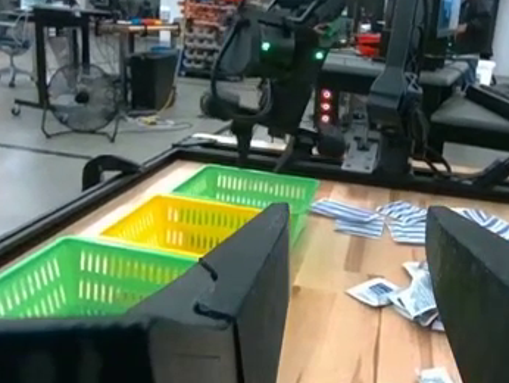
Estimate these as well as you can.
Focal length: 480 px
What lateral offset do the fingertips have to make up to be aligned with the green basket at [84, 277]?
20.3cm to the left

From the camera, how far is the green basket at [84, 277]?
38.7cm

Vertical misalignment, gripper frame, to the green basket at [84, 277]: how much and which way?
18.5cm down

